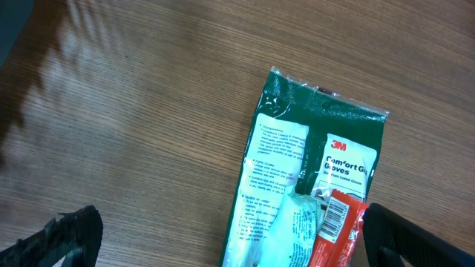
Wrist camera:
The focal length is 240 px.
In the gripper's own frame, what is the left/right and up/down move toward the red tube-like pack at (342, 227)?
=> 8.2 cm to the right, then 7.5 cm down
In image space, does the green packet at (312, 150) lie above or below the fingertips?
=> Above
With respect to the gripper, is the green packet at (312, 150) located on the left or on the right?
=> Right
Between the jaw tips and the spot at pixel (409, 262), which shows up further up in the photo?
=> The jaw tips
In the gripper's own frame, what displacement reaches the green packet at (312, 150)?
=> 7.1 cm to the right, then 4.3 cm down, then 12.7 cm forward
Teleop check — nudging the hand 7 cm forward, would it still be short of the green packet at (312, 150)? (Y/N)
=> Y
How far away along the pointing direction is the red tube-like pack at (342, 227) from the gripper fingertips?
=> 6.5 cm
